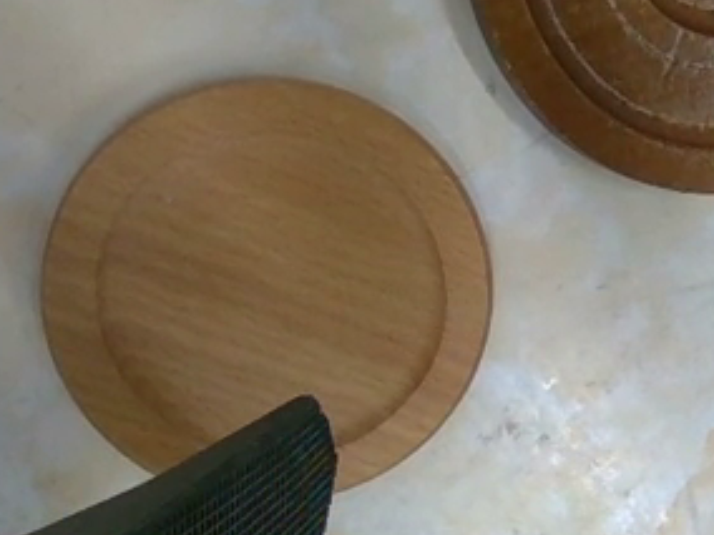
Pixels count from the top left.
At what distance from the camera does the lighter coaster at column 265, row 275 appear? 23.9 cm
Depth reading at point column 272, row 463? 13.0 cm
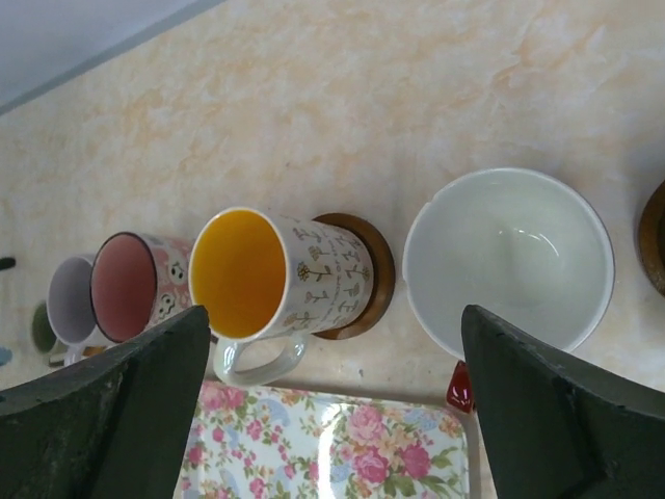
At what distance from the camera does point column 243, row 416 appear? 44.2 cm
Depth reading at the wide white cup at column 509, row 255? 31.6 cm
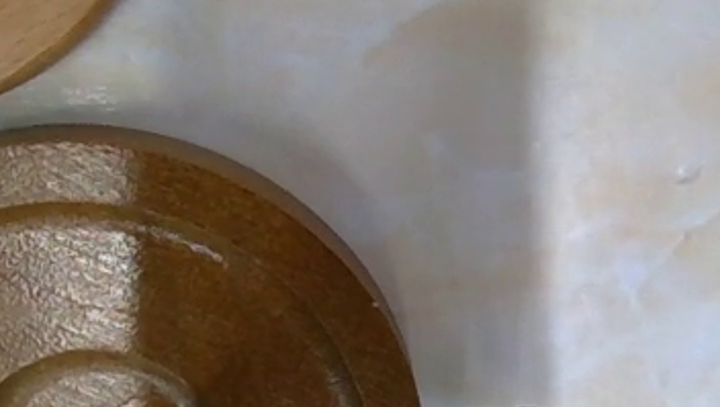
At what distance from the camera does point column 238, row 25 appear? 13.8 cm
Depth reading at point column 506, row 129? 14.3 cm
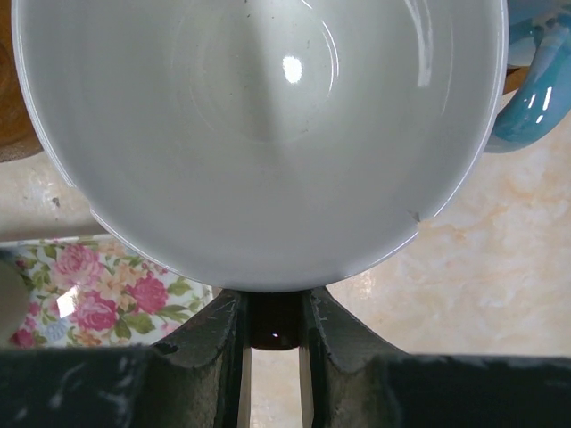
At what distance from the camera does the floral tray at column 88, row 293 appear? 25.5 cm
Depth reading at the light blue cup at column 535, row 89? 12.6 cm
